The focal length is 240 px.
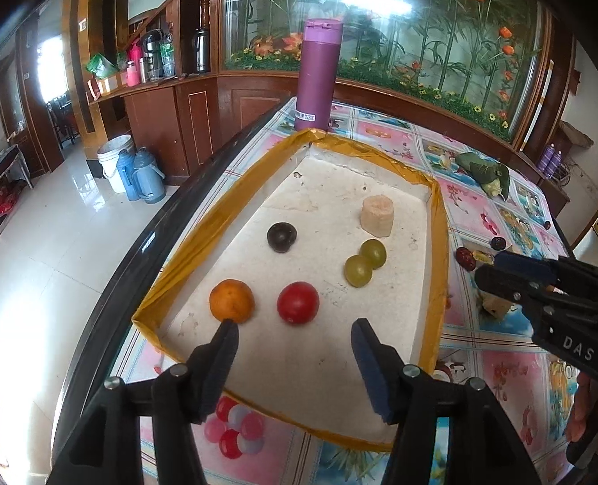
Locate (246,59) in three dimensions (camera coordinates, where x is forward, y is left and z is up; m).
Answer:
(1.000, 0.273, 1.000)

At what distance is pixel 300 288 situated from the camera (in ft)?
0.530

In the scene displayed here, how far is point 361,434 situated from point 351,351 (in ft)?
0.206

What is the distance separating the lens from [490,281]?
118 millimetres

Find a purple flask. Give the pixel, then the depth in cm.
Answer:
(317, 75), 31.9 cm

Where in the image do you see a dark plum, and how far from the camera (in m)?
(282, 236), 0.202 m

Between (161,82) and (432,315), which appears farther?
(161,82)

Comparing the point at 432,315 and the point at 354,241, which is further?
the point at 354,241

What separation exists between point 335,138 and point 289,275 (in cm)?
19.0

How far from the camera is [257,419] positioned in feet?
0.399

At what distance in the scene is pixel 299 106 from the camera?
0.368 meters

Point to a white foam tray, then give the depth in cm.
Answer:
(438, 242), 20.6 cm

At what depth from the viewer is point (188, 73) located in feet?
3.441

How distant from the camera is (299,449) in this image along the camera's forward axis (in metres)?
0.109

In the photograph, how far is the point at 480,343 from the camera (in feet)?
0.545

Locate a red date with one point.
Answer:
[464,259]

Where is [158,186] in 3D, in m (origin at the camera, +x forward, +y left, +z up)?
(1.310, 0.888, 0.373)

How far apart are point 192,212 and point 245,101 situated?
3.939ft

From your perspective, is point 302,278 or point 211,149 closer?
point 302,278

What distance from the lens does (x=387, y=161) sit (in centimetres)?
28.1

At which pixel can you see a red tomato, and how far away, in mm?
(298,303), 156 mm

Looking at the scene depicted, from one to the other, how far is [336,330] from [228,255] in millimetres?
110
